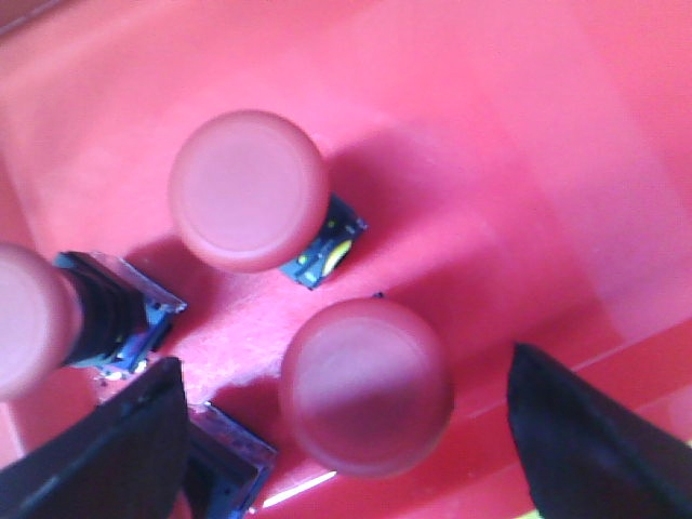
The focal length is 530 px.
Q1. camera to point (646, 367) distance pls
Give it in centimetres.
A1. 16.6

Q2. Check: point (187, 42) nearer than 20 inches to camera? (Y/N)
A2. Y

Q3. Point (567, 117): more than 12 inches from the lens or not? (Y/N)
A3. N

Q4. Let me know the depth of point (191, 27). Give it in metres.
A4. 0.213

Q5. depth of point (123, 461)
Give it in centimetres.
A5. 8.6

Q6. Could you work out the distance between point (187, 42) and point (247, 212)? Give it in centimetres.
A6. 12.3

